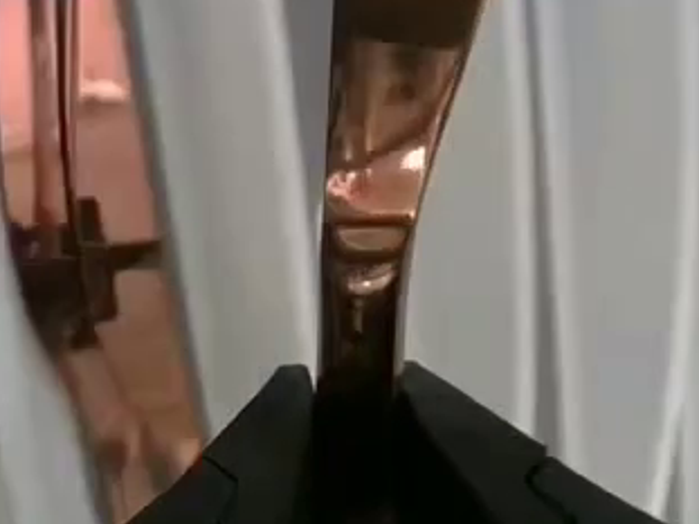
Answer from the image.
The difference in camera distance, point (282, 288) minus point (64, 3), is 0.038 m.
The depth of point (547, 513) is 0.065 m.
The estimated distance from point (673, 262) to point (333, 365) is 0.217 m.
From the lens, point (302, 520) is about 0.075 m away.
